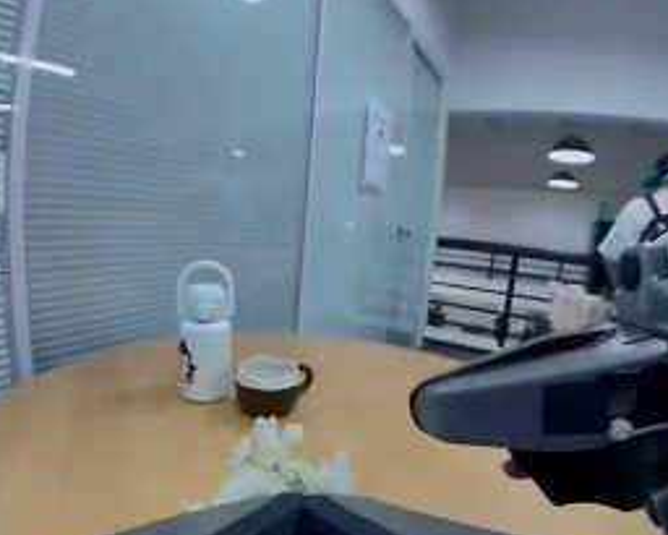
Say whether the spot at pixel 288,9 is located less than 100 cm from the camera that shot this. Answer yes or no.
No
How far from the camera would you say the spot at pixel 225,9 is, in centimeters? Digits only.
106.3
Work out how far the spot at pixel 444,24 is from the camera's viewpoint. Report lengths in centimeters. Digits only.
304.7
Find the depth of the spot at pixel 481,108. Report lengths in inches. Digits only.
126.9
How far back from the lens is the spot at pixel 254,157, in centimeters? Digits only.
127.3
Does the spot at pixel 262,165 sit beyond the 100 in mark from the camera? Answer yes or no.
No
